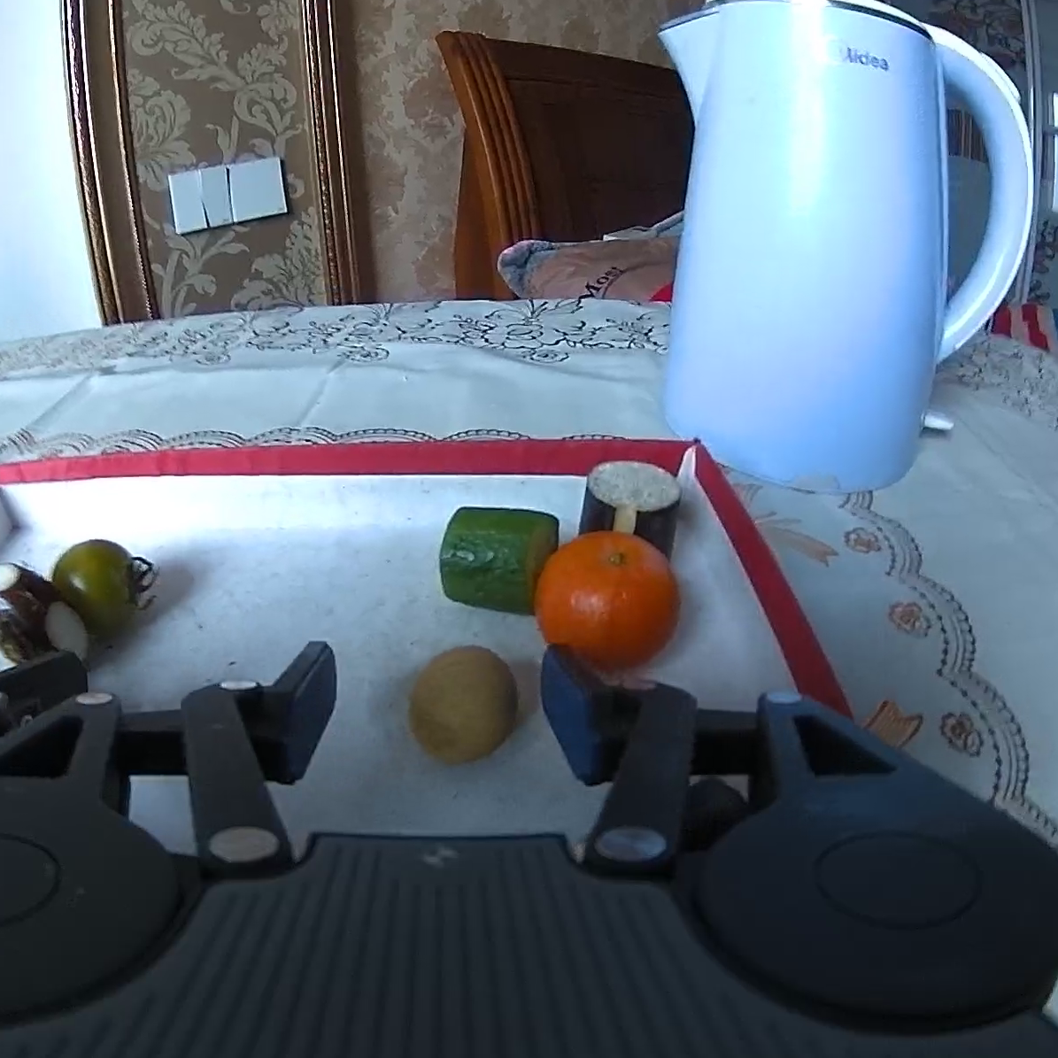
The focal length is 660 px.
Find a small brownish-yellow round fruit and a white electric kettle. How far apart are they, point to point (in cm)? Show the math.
Small brownish-yellow round fruit: pixel (465, 692), depth ≈ 16.1 cm
White electric kettle: pixel (814, 325), depth ≈ 25.5 cm
Offset in the image plane ≈ 20.6 cm
Depth offset = 25.5 - 16.1 = 9.4 cm
Distance = sqrt(offset in the image plane^2 + depth offset^2) = sqrt(20.6^2 + 9.4^2) = 22.6 cm
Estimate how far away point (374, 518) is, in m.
0.262
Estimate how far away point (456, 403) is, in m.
0.374
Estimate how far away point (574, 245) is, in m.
1.114
